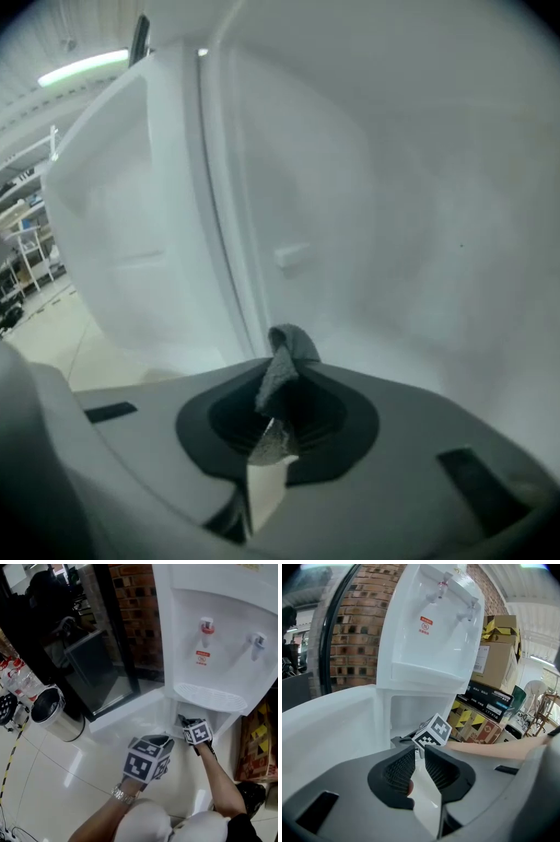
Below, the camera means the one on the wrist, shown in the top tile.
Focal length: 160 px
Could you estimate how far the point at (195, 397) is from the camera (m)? 0.056 m.
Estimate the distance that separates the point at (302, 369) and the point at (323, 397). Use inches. 0.8 in.
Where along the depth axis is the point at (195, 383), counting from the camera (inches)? 2.6 in.
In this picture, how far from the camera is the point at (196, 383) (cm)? 6.7 cm.
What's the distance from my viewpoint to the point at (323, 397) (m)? 0.067 m.
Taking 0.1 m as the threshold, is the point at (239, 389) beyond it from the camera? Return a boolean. False
